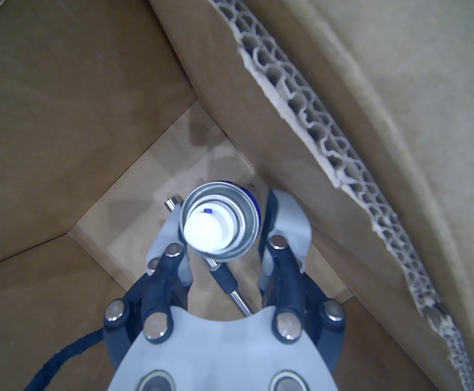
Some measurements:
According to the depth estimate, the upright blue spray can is 9.3 centimetres from the camera.
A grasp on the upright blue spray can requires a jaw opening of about 4.5 centimetres.
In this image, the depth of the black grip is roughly 19.1 centimetres.
